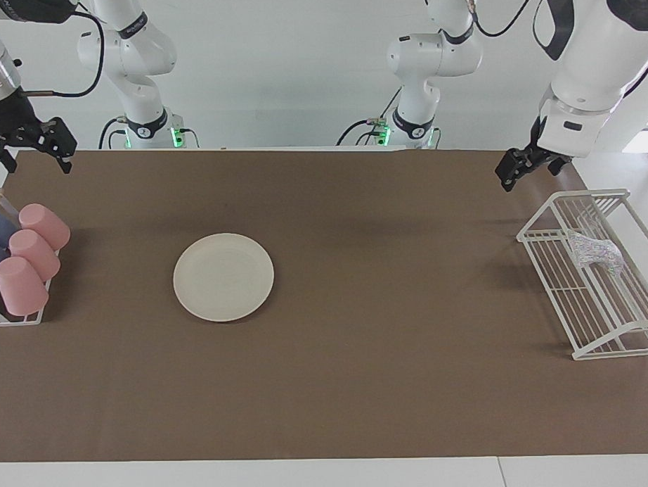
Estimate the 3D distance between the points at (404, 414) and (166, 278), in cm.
58.2
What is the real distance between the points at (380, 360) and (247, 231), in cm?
43.7
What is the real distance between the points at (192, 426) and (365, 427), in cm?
32.9
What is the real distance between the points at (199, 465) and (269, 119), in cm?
149.9
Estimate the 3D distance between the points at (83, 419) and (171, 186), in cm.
59.7
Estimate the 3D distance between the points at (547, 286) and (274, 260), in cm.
62.6
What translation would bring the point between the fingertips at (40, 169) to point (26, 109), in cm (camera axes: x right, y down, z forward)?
4.1, -6.9, -10.9
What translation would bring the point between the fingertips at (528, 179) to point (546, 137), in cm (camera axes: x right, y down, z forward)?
-8.3, -3.4, -18.6
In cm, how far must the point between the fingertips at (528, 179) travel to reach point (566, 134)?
20.7
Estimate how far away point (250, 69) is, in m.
1.738
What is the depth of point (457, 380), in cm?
87.2
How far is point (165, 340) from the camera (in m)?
0.913
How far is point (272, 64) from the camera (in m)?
1.719
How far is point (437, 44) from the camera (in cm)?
111.0
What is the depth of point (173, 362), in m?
0.885
